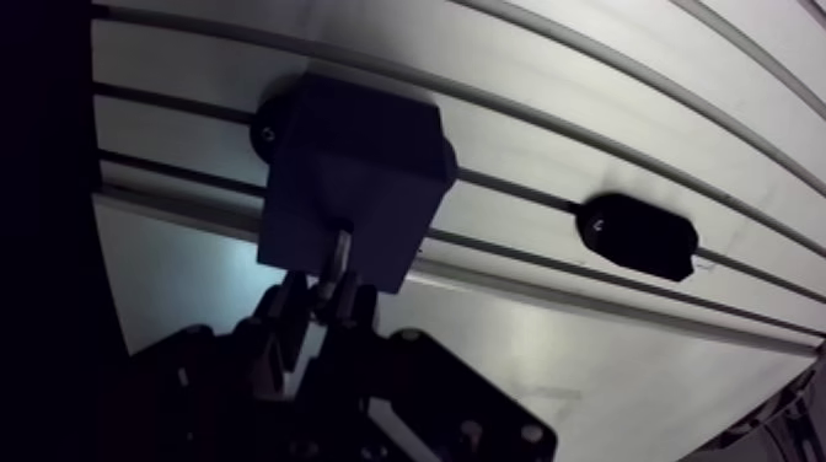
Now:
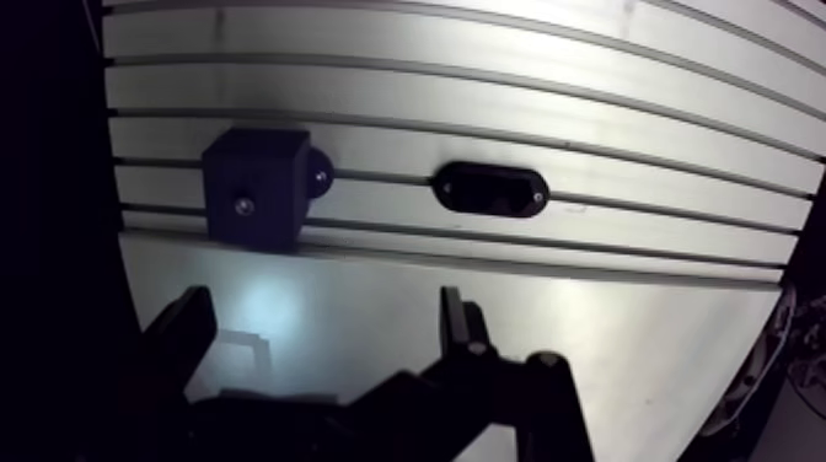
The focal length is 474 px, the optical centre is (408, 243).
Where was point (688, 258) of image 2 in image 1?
[765, 321]
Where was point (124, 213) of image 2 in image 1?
[103, 163]
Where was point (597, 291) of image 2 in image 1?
[682, 344]
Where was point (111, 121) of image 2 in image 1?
[95, 24]
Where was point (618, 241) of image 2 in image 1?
[722, 300]
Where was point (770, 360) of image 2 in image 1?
[780, 412]
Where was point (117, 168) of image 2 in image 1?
[98, 99]
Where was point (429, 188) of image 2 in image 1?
[571, 216]
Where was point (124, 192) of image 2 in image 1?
[106, 134]
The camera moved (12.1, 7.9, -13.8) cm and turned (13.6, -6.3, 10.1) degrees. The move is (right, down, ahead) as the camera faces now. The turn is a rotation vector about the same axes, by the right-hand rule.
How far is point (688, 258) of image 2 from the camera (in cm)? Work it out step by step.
Match in image 1: (765, 321)
Lens distortion: too large to triangulate
Depth by eye: about 46.2 cm
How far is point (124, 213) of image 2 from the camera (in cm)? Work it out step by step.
Match in image 1: (103, 163)
Lens distortion: too large to triangulate
Depth by eye: about 42.9 cm
